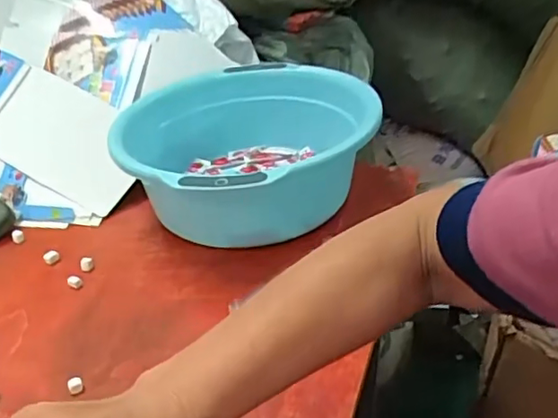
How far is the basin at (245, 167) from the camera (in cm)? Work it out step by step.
Edges: (108, 148), (381, 124)
Real size: about 31.9 cm
Size in pixels = sqrt((381 - 108)^2 + (148 - 124)^2) = 274 px
Focal length: about 580 px
Distance = focal length * real size / size in pixels = 580 * 31.9 / 274 = 67.5 cm
